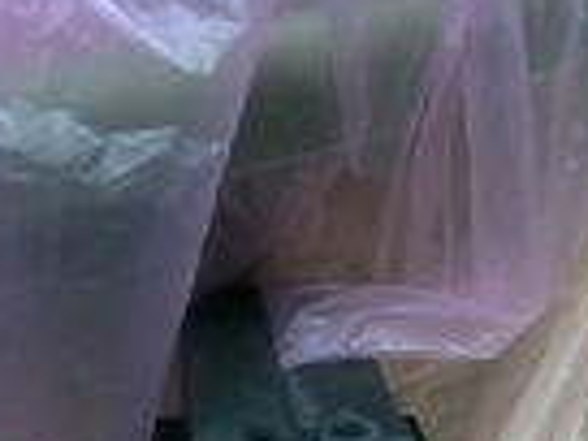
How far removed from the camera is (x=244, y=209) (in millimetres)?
100

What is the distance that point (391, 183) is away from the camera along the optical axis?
104mm

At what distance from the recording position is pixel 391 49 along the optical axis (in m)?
0.094

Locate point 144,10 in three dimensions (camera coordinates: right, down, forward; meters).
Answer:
(-0.014, -0.019, 0.085)

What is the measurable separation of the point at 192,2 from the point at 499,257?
1.99 inches

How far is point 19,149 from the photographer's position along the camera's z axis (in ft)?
0.270

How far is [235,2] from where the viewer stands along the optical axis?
0.086 m

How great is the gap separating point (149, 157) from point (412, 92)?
28mm

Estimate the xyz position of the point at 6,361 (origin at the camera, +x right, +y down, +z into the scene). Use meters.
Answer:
(-0.029, 0.014, 0.090)

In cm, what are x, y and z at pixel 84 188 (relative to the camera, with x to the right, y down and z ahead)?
(-1.9, -0.3, 8.4)

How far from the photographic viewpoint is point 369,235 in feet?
0.361

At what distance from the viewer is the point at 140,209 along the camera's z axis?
0.086 meters

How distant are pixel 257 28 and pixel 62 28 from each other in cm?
1.8

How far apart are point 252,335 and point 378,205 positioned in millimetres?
22

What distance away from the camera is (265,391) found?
8.5cm

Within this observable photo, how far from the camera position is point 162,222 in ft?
0.284

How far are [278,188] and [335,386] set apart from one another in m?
0.023

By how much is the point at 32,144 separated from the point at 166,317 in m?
0.022
